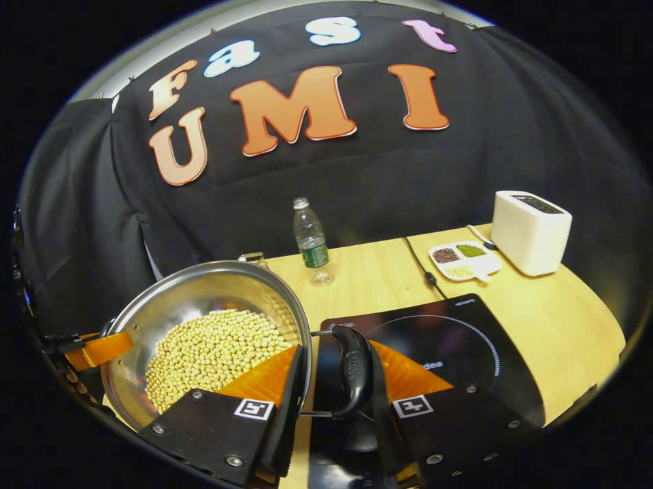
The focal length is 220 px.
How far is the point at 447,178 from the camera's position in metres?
0.65

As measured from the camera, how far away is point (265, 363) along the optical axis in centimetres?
10.9

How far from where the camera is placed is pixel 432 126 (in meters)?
0.57

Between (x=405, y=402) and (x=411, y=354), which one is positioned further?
(x=411, y=354)

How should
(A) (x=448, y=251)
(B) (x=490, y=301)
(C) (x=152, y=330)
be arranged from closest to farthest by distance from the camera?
(C) (x=152, y=330) → (B) (x=490, y=301) → (A) (x=448, y=251)

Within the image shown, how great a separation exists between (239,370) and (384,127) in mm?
757

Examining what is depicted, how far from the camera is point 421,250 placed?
0.58m

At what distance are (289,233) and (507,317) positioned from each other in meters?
0.72

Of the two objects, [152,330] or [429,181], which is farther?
[429,181]

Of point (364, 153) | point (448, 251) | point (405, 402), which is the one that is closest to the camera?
point (405, 402)

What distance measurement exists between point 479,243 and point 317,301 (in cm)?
46.4

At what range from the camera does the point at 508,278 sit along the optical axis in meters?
0.36

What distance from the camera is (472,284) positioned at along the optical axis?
386 millimetres

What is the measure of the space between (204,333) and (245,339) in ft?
0.21

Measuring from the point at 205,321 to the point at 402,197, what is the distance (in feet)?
2.27

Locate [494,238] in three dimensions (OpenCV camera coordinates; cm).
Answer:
(46.2, -2.4, 47.3)

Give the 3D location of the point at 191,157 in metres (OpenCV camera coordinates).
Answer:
(-0.488, -0.361, 0.623)

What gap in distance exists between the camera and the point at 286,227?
2.584 feet

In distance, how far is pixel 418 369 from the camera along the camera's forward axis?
9.1 centimetres

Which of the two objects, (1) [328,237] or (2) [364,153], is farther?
(1) [328,237]

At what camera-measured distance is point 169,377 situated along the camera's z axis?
0.497 ft

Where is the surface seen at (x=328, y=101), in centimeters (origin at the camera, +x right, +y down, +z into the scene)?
(0.5, -51.7, 55.7)

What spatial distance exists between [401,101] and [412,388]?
792 mm
